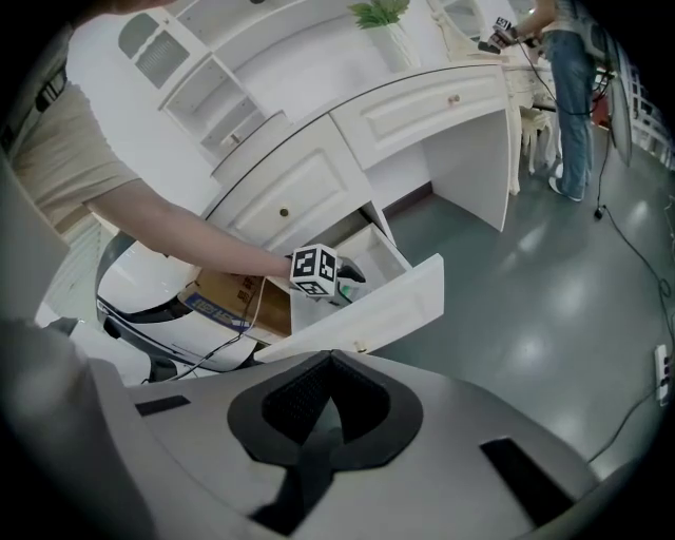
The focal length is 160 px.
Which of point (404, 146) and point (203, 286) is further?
point (203, 286)

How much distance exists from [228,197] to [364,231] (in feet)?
1.236

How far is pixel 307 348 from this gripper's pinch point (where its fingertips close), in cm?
18.2

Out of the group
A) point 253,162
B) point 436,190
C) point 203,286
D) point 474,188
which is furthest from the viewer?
point 436,190

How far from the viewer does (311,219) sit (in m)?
0.370

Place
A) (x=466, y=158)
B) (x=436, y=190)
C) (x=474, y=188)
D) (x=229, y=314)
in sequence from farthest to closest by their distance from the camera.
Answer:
(x=436, y=190)
(x=474, y=188)
(x=466, y=158)
(x=229, y=314)

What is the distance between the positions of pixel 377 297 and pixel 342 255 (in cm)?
32.2

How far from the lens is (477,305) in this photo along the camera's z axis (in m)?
0.497

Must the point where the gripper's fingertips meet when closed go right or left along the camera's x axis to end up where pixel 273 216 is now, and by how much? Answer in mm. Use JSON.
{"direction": "left", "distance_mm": 135}

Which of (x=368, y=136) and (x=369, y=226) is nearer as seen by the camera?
(x=368, y=136)

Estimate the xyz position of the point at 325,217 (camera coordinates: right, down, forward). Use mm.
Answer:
(-23, -125, 373)

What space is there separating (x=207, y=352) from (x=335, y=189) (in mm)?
854

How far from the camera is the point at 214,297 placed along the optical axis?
40.4 cm

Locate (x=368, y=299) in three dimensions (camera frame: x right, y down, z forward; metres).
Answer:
(0.048, 0.042, 0.221)

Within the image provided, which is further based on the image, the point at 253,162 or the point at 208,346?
the point at 208,346

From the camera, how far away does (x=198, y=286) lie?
0.366 meters

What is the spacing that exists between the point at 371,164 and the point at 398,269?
25.7 cm

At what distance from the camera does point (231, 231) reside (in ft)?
1.124

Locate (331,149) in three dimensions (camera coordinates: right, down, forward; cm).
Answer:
(-0.7, -24.2, 27.5)

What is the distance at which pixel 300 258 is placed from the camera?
0.287m

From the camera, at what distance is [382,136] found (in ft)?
0.888

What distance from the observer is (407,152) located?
78.5 centimetres

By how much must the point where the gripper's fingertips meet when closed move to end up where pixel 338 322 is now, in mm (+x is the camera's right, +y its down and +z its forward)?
(11, 25, 124)

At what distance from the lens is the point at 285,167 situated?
11.10 inches

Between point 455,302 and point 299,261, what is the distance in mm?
642

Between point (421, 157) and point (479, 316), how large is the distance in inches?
37.43

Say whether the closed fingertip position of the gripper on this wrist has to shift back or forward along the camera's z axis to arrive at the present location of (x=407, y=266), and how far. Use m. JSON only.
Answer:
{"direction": "forward", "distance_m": 0.223}
